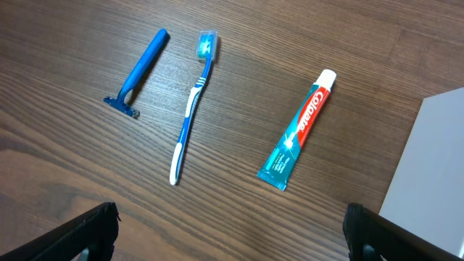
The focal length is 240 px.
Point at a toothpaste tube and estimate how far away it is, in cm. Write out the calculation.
Position in the image: (274, 172)
Endpoints: (270, 182), (326, 69)
Apparent size = √((326 - 270)² + (182 - 69)²) = 126 px
Actual size ≈ 14.2 cm
Depth = focal length · actual size / apparent size = 240 · 14.2 / 126 = 27.0 cm
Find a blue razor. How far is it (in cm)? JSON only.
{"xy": [114, 101], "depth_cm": 27.7}
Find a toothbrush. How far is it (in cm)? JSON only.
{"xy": [206, 43], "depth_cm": 27.2}
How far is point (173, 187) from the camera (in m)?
0.277
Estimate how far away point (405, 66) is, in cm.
27.7
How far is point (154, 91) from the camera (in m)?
0.289
